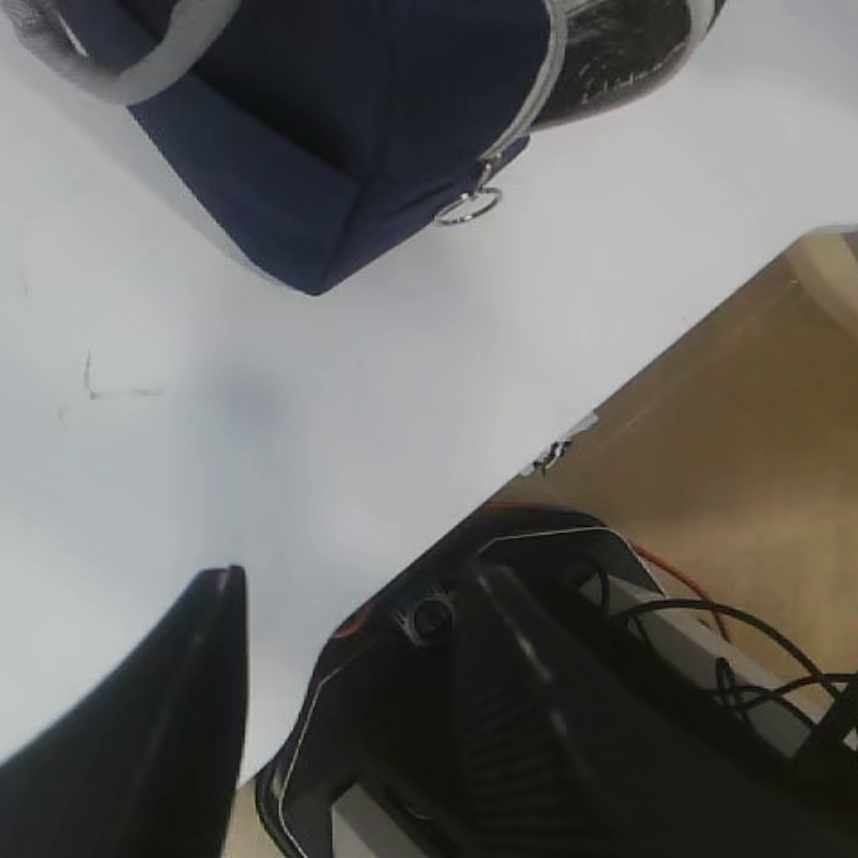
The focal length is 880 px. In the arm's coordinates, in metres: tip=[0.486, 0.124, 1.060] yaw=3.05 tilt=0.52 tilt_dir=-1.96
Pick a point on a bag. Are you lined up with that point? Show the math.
Bag: pixel (340, 126)
Going straight down, the gripper lands at: (240, 544)
Gap right in the image ≈ 0.017 m
Gap up in the image ≈ 0.129 m
Image right, in the arm's axes = (cos(yaw), sin(yaw)) = (cos(3.05), sin(3.05)) = (-0.996, 0.091)
Image up, in the arm's axes = (-sin(yaw), cos(yaw)) = (-0.091, -0.996)
Move = gap right × image right + gap up × image up = 0.017 × (-0.996, 0.091) + 0.129 × (-0.091, -0.996) = (-0.029, -0.127) m
Target = tip + move = (0.486, 0.124) + (-0.029, -0.127) = (0.457, -0.003) m
Length of the move = √((-0.029)² + (-0.127)²) = 0.130 m
Lined up (within 0.02 m)? 0.130 ≥ 0.02, so no
